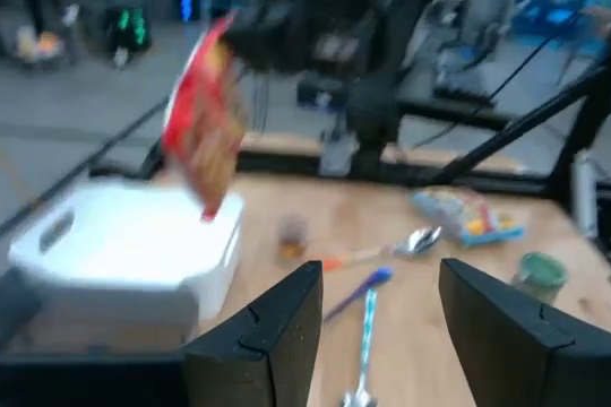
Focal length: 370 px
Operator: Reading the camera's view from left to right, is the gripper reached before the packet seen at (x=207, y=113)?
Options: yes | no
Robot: no
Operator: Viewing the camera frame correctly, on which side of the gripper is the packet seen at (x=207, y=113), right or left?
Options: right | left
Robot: left
